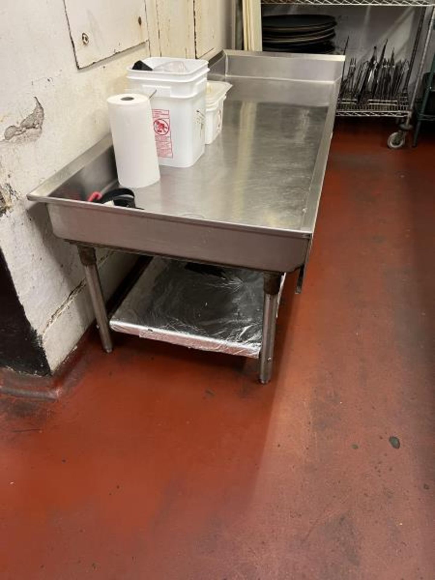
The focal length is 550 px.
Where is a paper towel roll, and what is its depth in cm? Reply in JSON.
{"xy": [134, 140], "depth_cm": 163.1}
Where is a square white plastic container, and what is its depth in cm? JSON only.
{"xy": [175, 107], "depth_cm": 169.4}
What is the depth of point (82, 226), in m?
1.57
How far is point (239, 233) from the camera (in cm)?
145.8
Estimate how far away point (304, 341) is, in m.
2.12
